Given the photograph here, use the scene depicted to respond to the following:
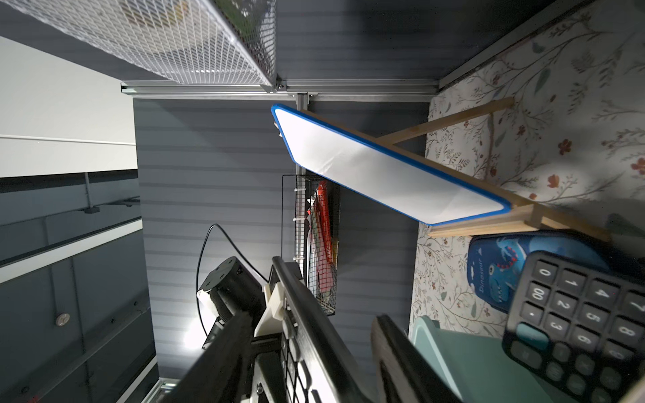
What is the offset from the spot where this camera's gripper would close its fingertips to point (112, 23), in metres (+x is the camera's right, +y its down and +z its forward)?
(-0.136, -0.160, 0.057)

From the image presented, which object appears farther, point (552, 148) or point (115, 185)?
point (115, 185)

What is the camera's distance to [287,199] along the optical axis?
0.724m

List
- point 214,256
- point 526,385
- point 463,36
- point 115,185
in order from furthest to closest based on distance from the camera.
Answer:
point 115,185
point 214,256
point 463,36
point 526,385

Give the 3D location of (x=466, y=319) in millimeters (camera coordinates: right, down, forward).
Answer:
(301, 224, 442)

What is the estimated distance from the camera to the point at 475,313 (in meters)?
0.417

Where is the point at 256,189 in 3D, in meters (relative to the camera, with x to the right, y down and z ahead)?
(-0.180, -0.023, 0.729)

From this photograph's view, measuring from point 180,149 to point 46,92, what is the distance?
4.090ft

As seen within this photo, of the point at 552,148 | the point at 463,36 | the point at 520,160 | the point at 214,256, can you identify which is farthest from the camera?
the point at 214,256

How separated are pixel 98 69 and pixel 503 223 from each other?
90.9 centimetres

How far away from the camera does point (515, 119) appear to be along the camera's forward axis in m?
0.336

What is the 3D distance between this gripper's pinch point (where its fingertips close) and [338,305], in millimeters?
751

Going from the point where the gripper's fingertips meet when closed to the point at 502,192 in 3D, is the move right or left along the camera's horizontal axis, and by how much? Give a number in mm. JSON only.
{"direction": "right", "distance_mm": 197}

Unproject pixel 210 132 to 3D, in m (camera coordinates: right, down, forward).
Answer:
(-0.322, -0.191, 0.712)

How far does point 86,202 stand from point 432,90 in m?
2.674

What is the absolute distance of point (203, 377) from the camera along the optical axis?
2.46 inches

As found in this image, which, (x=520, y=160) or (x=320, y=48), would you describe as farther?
(x=320, y=48)

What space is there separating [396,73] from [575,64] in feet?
1.172

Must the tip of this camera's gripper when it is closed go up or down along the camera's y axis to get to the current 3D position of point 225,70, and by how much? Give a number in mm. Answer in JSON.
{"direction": "up", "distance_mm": 161}

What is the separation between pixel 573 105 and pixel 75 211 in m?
2.841

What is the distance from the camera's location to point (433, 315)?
22.47 inches

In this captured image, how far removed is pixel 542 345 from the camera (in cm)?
21.7

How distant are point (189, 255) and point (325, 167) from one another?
0.631 meters

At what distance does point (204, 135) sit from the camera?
0.715m

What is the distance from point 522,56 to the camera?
1.076 ft

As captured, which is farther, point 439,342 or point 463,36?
point 463,36

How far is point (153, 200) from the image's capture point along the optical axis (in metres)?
0.762
